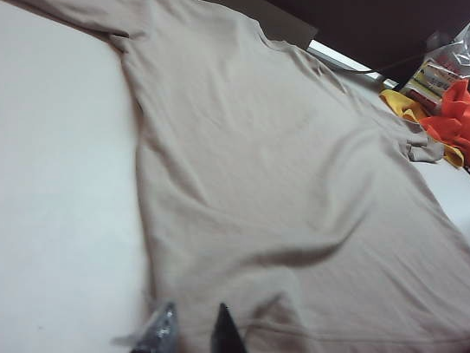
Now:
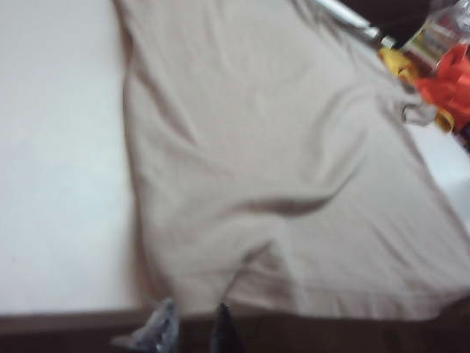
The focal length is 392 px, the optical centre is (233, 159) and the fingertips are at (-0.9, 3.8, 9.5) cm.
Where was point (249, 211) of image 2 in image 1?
[257, 265]
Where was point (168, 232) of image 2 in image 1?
[180, 291]
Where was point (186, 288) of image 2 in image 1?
[199, 346]
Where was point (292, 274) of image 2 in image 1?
[304, 326]
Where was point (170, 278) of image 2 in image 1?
[183, 338]
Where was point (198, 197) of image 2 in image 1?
[208, 254]
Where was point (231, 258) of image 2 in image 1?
[241, 314]
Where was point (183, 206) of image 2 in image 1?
[194, 265]
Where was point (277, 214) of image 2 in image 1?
[285, 266]
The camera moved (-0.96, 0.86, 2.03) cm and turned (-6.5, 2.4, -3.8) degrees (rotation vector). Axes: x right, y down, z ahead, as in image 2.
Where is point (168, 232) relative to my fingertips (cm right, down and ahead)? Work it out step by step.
Same point in image 1: (180, 291)
Lens distortion: small
Corrected for the turn = (180, 291) rotated by (6.5, -2.4, 3.8) degrees = (158, 240)
Parallax in x = 158 - 168 = -10 px
Pixels from centre = 158 - 233 = -75 px
Depth = (focal length · move right - pixels from centre · move ahead) / parallax = (392 · (-0.96) - (-75) · 2.03) / (-10) = (-376.32 - (-152.25)) / (-10) = -224.07 / (-10) = 22.4 cm
Right of the camera = (x - centre x) · depth / focal length = (168 - 233) · 22.4 / 392 = -3.7 cm
Down from the camera = (y - centre y) · depth / focal length = (232 - 159) · 22.4 / 392 = 4.2 cm
From the fingertips = (right, down, depth) - fingertips = (-3.7, 4.2, 22.4) - (-0.9, 3.8, 9.5) = (-2.8, 0.4, 12.9) cm
Between the fingers? no
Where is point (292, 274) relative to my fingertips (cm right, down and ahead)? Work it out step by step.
Same point in image 1: (304, 326)
Lens distortion: small
Corrected for the turn = (304, 326) rotated by (6.5, -2.4, 3.8) degrees = (275, 278)
Parallax in x = 275 - 292 = -17 px
Pixels from centre = 275 - 233 = 42 px
Depth = (focal length · move right - pixels from centre · move ahead) / parallax = (392 · (-0.96) - 42 · 2.03) / (-17) = (-376.32 - 85.26) / (-17) = -461.58 / (-17) = 27.2 cm
Right of the camera = (x - centre x) · depth / focal length = (292 - 233) · 27.2 / 392 = 4.1 cm
Down from the camera = (y - centre y) · depth / focal length = (274 - 159) · 27.2 / 392 = 8.0 cm
From the fingertips = (right, down, depth) - fingertips = (4.1, 8.0, 27.2) - (-0.9, 3.8, 9.5) = (5.0, 4.2, 17.7) cm
Between the fingers? no
